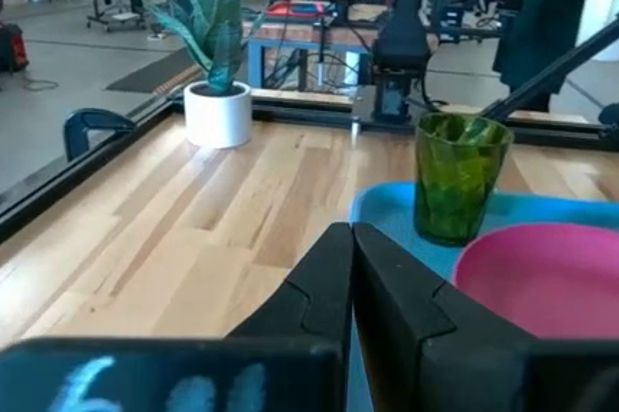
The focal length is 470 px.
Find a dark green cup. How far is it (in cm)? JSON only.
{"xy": [473, 133], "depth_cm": 47.5}
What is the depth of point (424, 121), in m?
0.469
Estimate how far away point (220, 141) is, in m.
0.668
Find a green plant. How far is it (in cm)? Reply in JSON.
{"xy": [208, 25], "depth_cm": 60.7}
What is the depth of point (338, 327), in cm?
6.1
